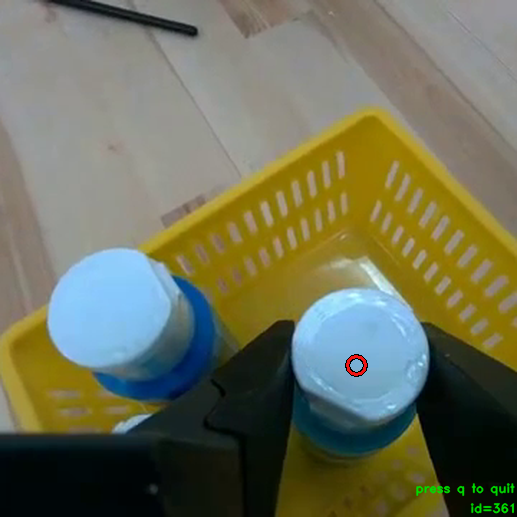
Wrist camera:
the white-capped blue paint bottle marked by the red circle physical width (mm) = 25
